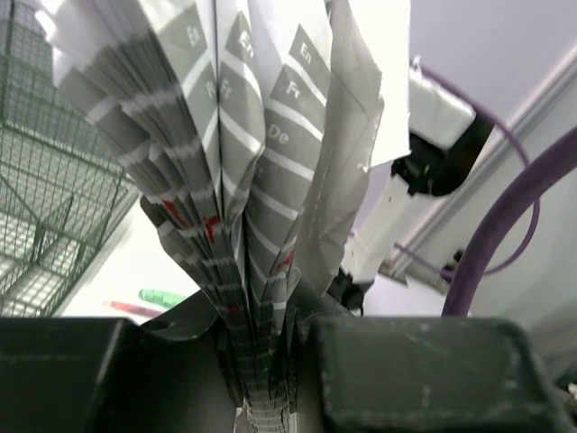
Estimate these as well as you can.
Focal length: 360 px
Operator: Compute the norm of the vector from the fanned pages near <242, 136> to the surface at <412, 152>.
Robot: About 19.1 inches.
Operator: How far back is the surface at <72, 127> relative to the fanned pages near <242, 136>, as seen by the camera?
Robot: About 27.9 inches.
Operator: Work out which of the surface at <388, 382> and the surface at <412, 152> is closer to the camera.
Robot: The surface at <388, 382>.
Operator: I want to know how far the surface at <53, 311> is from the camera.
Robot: About 18.6 inches.
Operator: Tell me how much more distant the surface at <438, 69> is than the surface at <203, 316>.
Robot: About 24.8 inches.
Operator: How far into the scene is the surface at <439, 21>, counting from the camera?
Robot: About 25.8 inches.
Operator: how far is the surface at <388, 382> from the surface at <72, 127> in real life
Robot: About 35.6 inches.
